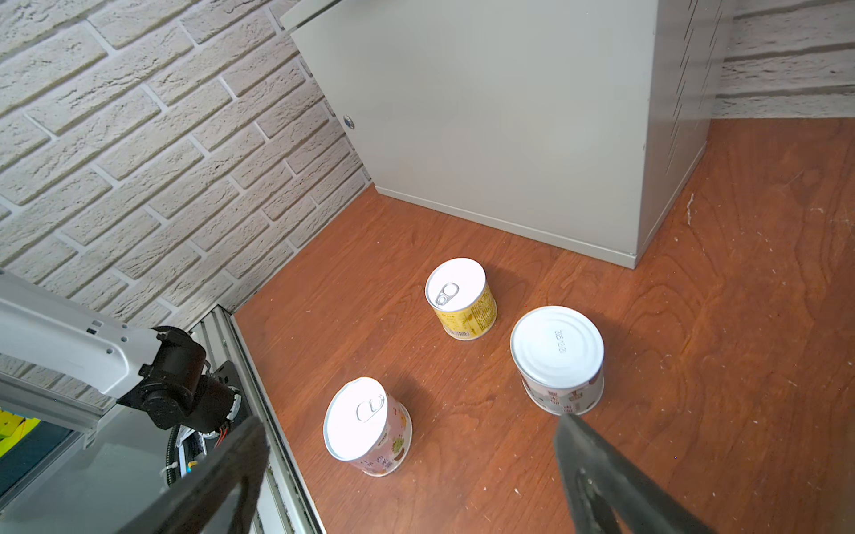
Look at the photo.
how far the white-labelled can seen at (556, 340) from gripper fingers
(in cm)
roughly 22.2cm
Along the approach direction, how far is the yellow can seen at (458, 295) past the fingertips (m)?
roughly 0.234m
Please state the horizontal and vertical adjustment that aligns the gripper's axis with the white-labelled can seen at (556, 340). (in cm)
right: 13.6cm, down: 9.4cm
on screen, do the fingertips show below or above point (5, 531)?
above
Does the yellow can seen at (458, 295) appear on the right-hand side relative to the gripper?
yes
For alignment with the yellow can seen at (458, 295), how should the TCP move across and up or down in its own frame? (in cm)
right: 6.1cm, down: 10.4cm
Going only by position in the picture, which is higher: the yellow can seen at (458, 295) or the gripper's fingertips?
the yellow can seen at (458, 295)
